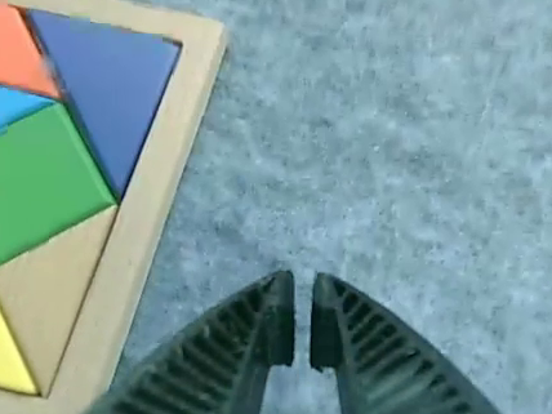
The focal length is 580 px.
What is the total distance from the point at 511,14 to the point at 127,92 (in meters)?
0.120

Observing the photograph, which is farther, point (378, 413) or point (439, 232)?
point (439, 232)

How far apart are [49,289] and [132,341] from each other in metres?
0.024

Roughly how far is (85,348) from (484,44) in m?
0.141

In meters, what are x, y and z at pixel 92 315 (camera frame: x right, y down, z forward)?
(-0.044, 0.026, 0.148)

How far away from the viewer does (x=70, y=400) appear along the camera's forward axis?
5.62 inches

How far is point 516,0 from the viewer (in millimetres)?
179

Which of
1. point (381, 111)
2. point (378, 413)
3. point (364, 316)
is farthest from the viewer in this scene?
point (381, 111)

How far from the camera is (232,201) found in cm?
16.3

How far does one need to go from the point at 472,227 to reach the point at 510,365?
0.122 feet

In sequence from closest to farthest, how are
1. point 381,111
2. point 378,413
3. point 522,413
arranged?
1. point 378,413
2. point 522,413
3. point 381,111

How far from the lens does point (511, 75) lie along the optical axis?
0.171 meters

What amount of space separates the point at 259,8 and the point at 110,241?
8.5 cm

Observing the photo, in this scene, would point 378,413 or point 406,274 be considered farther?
point 406,274

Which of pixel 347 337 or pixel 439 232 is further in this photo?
pixel 439 232

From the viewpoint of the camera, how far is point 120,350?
0.150m

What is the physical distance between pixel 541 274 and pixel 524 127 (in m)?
0.044

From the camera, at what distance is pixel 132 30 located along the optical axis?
17.3cm

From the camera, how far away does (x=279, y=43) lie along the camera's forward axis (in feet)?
0.582

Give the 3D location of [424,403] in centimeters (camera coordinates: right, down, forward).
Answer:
(2.2, 3.0, 8.8)

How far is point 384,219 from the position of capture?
0.523ft

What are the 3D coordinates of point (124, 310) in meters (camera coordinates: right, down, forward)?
(-0.037, 0.025, 0.149)

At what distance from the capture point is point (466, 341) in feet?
0.490
